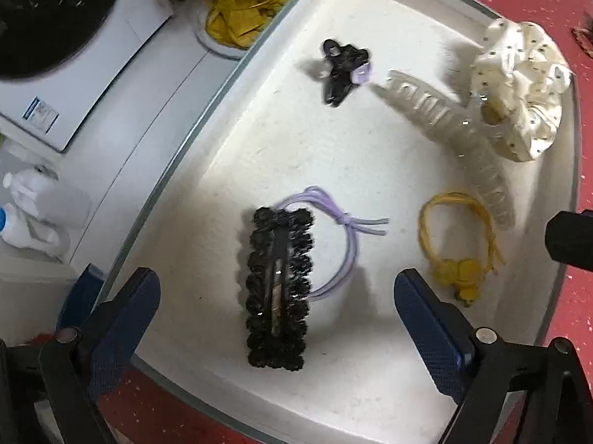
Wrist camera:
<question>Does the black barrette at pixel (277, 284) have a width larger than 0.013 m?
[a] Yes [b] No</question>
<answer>a</answer>
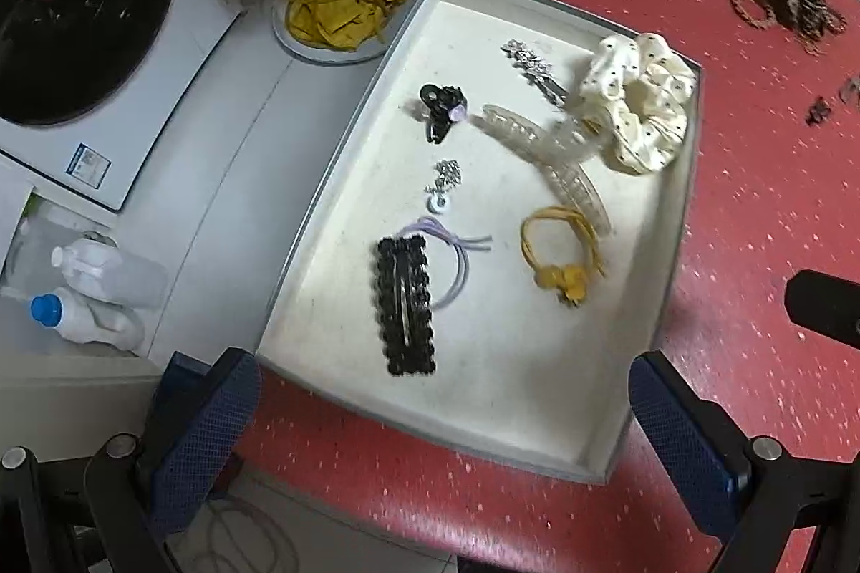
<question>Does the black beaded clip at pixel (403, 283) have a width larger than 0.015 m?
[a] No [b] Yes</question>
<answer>b</answer>
